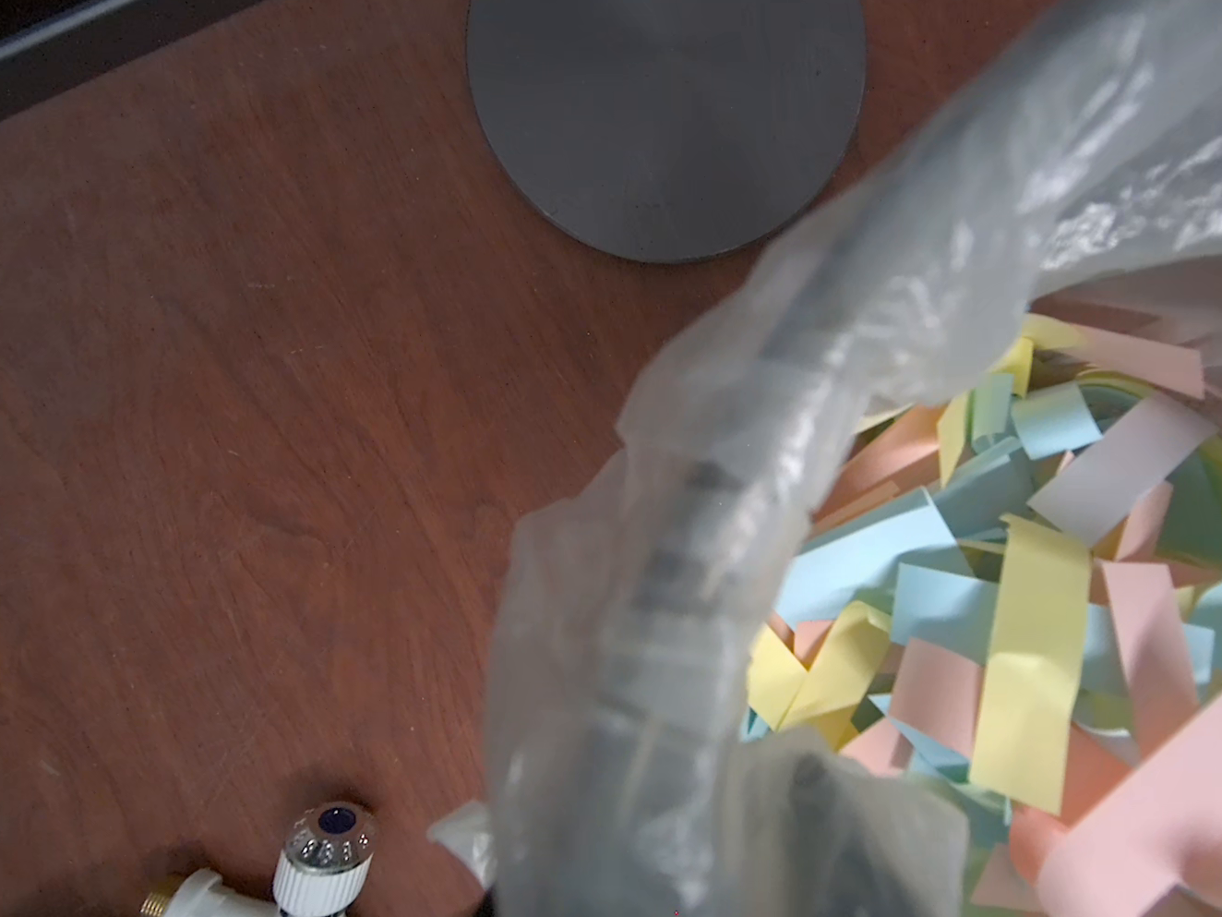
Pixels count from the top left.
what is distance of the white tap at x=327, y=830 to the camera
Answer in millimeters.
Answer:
270 millimeters.
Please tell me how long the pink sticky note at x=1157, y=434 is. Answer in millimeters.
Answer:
50 millimeters.
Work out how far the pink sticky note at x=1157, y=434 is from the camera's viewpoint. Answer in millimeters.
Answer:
176 millimeters.
